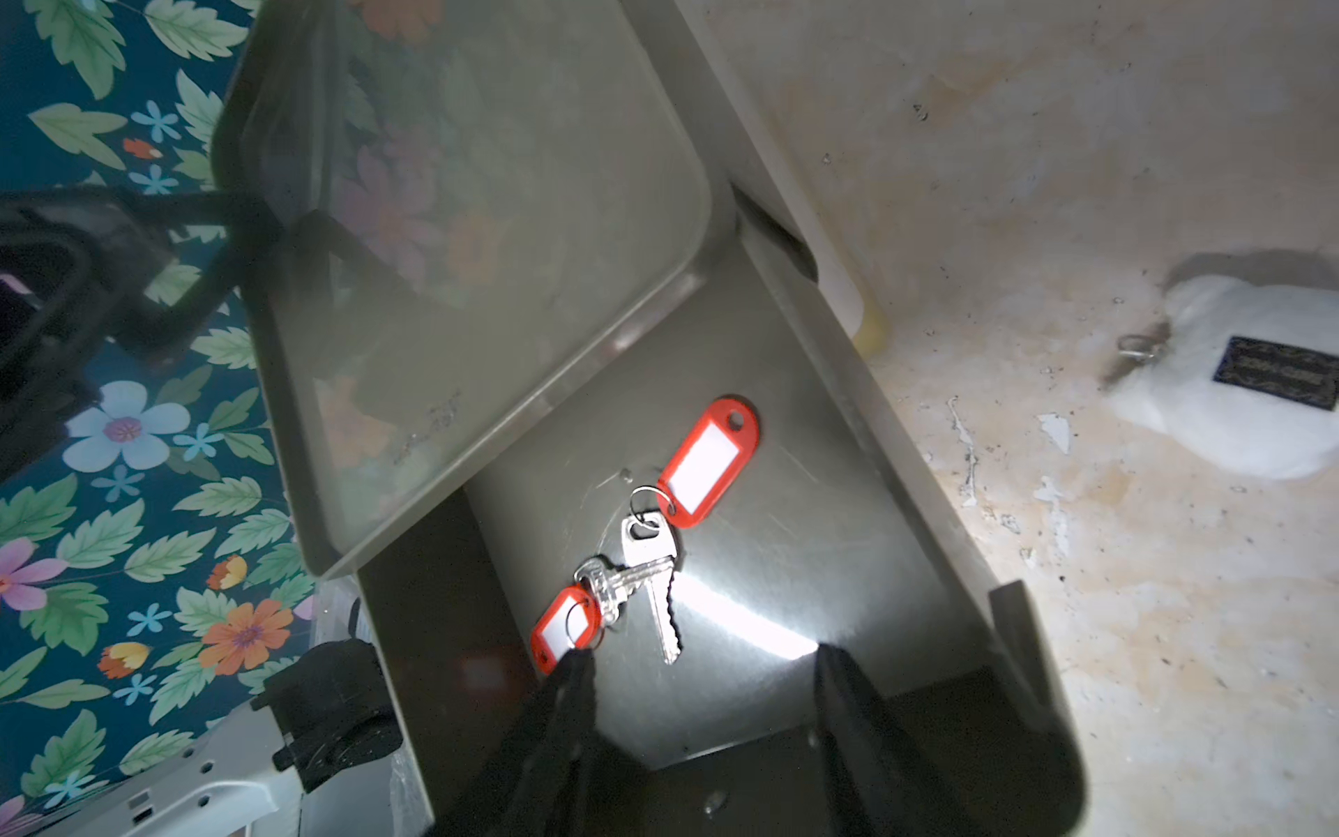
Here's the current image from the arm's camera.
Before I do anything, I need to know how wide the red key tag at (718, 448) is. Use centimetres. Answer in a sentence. The breadth of the red key tag at (718, 448) is about 2.1 centimetres.
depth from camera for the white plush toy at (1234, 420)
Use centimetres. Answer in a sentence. The white plush toy at (1234, 420) lies at roughly 17.7 centimetres from the camera.
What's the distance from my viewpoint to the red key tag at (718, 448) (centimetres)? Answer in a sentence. The camera sees the red key tag at (718, 448) at a depth of 15.8 centimetres.
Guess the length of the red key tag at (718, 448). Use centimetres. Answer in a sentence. From one end to the other, the red key tag at (718, 448) is roughly 4.9 centimetres.
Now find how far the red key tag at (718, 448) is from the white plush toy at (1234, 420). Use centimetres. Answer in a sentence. The direct distance between the white plush toy at (1234, 420) and the red key tag at (718, 448) works out to 19.8 centimetres.
